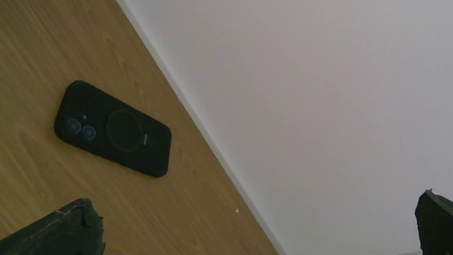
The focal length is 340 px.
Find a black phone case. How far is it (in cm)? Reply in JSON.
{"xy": [96, 122], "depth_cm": 37.6}
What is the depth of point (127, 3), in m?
0.520
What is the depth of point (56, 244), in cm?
7.5
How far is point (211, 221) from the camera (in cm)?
49.4
